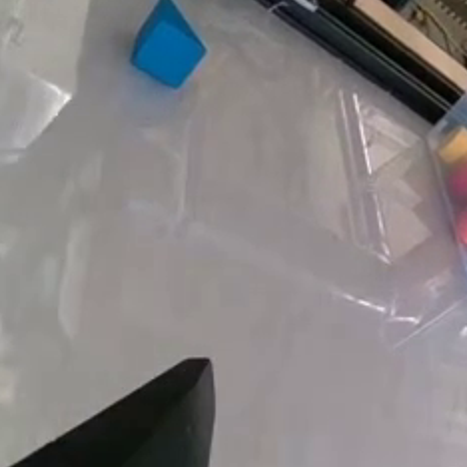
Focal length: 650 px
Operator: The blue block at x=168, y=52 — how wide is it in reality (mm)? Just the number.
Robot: 34
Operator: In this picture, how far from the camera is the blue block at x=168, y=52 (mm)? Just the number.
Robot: 335
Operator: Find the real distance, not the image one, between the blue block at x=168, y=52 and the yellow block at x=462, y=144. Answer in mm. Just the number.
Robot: 265
